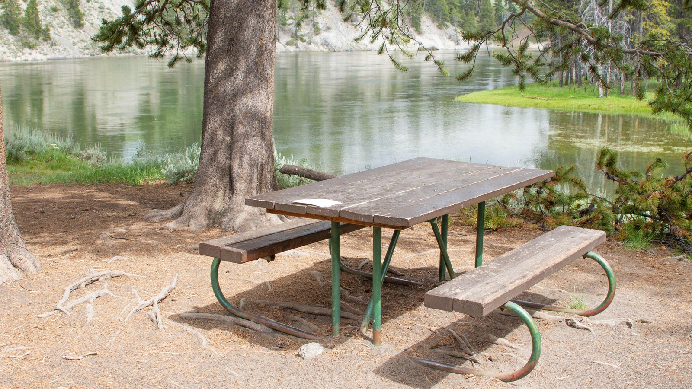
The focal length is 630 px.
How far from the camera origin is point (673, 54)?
556 cm

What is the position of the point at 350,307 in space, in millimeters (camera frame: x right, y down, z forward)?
(28, 705, 3926)

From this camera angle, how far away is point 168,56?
222 feet

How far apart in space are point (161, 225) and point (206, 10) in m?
4.09

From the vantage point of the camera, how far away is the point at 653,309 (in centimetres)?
407

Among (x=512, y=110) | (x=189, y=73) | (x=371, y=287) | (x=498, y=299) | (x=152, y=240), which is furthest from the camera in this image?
(x=189, y=73)

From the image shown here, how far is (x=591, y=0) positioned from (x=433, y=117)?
5977 mm

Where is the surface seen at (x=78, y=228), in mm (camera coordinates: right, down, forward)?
(-2438, 309, 5758)

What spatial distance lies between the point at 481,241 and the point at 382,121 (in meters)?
15.8

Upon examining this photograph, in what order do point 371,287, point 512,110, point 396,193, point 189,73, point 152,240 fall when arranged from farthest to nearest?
point 189,73
point 512,110
point 152,240
point 371,287
point 396,193

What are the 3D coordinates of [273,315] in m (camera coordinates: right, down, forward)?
(-0.44, 0.74, 3.88)

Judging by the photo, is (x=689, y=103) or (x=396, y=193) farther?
(x=689, y=103)

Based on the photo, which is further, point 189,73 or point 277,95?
point 189,73

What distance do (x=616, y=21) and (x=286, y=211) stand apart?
82.5 ft

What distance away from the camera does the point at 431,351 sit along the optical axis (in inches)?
131

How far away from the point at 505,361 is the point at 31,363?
237cm

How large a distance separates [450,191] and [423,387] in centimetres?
112

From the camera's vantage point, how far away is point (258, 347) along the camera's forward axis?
11.1ft

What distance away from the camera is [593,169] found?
12.6 meters

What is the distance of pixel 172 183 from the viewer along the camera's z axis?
8.33m

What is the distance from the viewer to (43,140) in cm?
1204

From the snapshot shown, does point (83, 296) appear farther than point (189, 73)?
No

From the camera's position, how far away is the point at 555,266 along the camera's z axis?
10.8 feet
